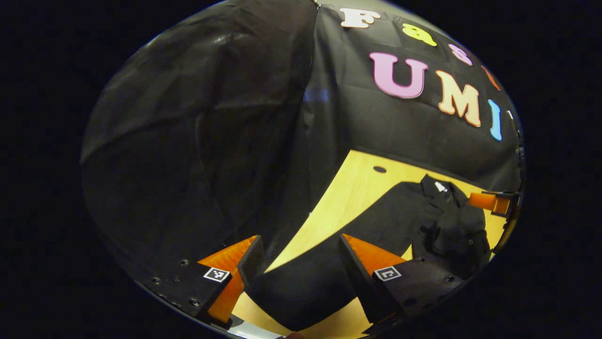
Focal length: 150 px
**Question:** So how far away from us is the surface at <265, 60> in this picture?
Options: 0.468 m | 0.208 m | 0.312 m | 0.139 m
**Answer:** 0.312 m

**Question:** More than 0.4 m between the camera and the surface at <410, 226>?
Options: No | Yes
**Answer:** No

**Question:** Determine whether the surface at <415, 186> is located at a distance greater than 0.2 m from the camera.
Options: No | Yes
**Answer:** Yes

**Question:** What's the distance to the surface at <298, 169> from the camera position?
Options: 0.195 m | 0.322 m | 0.873 m | 0.530 m
**Answer:** 0.873 m

**Question:** Say whether the surface at <339, 196> sits closer to the lens than the surface at <320, 265> does.
Options: Yes | No
**Answer:** No

**Question:** How far back from the lens is the surface at <335, 250>?
Options: 0.100 m | 0.209 m
**Answer:** 0.209 m

